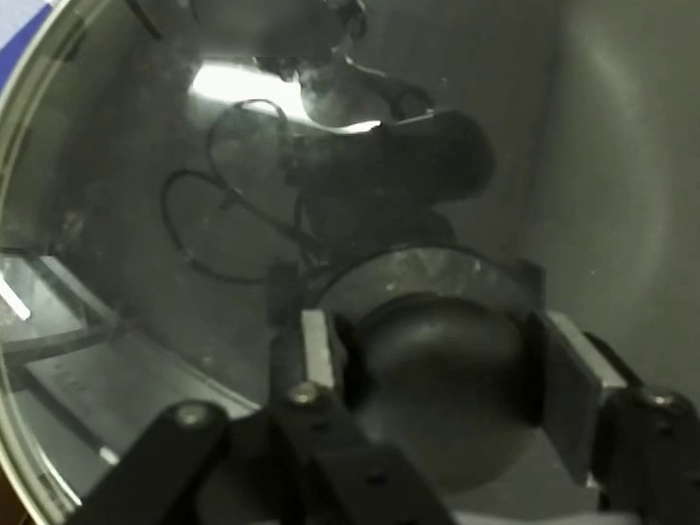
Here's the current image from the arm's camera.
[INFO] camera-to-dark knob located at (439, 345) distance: 15.5 cm
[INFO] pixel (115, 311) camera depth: 21.5 cm
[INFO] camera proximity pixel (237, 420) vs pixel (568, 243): pixel (237, 420)
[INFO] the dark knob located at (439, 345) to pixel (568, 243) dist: 7.4 cm
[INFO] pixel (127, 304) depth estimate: 21.5 cm
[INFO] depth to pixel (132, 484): 9.9 cm
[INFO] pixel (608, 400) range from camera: 13.3 cm
